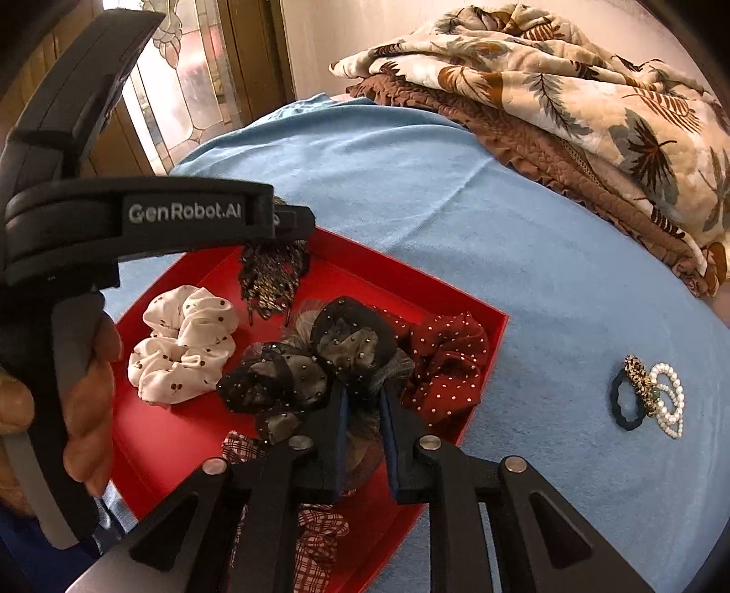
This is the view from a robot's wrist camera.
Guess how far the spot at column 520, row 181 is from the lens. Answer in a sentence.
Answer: Relative to the camera, the spot at column 520, row 181 sits at a depth of 32.6 cm.
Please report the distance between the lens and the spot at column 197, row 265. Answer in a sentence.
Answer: The spot at column 197, row 265 sits 20.9 cm from the camera.
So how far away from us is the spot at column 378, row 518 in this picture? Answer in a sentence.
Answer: The distance between the camera and the spot at column 378, row 518 comes out to 12.6 cm.
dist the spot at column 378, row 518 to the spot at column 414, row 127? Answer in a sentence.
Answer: As the crow flies, the spot at column 378, row 518 to the spot at column 414, row 127 is 49.0 cm.
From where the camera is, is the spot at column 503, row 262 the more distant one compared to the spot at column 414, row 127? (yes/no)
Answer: no
